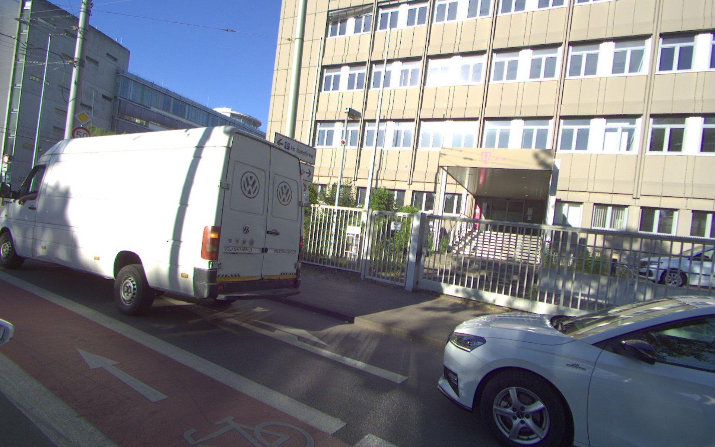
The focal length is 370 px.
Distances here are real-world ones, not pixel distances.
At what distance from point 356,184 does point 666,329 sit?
27672mm

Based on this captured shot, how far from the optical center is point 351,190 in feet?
85.1

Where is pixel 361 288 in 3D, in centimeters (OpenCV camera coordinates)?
(7, 135, 931)

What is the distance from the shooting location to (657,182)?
21.4 metres

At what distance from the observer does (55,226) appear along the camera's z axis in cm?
610

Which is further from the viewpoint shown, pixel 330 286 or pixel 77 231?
pixel 330 286

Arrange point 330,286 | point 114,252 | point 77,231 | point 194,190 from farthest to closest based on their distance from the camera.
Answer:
1. point 330,286
2. point 77,231
3. point 114,252
4. point 194,190

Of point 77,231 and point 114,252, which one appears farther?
point 77,231

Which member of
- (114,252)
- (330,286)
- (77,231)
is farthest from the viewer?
(330,286)

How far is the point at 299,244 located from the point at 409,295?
4.14 m

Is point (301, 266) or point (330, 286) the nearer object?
point (301, 266)

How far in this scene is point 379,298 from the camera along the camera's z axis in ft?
27.4

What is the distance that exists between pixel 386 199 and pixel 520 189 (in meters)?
8.83

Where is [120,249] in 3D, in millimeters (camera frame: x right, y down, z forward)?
(-3349, 219, 5163)

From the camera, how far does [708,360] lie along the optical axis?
3.46 meters

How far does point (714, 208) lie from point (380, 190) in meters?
18.9

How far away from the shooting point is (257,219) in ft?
16.5

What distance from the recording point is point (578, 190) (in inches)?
907

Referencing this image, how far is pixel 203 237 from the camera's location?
4426mm

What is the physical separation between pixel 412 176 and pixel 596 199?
12.0 metres

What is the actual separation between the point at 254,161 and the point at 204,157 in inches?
25.4

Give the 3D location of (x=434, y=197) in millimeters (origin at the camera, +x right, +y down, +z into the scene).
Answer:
(6527, -3031, 31953)

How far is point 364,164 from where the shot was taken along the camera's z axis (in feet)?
97.7
